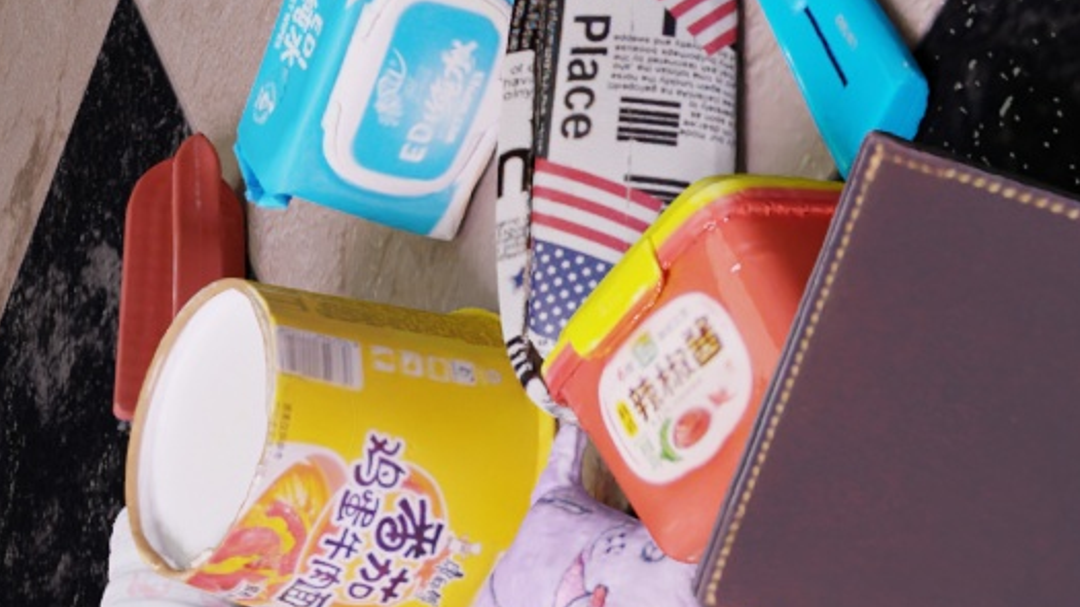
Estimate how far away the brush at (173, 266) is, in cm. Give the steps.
Edge pixels: (149, 170), (132, 420)
Actual size across the line of sight ≈ 12.1 cm
Apparent size = √((149 − 132)² + (420 − 170)²) = 251 px
Focal length ≈ 1890 px
Depth = focal length × actual size / apparent size = 1890 × 12.1 / 251 = 91.1 cm
